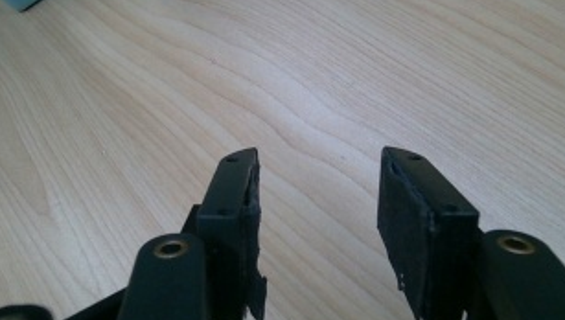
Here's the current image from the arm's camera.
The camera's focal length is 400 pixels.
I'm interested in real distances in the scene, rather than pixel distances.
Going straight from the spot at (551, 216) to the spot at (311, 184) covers 9.9 cm.
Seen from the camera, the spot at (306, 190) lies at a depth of 18.0 cm.
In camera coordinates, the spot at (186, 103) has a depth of 21.0 cm.
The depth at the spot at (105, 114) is 21.3 cm.
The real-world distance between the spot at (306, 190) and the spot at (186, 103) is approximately 8.0 cm.
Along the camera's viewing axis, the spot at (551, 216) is 16.2 cm out.
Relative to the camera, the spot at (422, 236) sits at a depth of 7.5 cm.
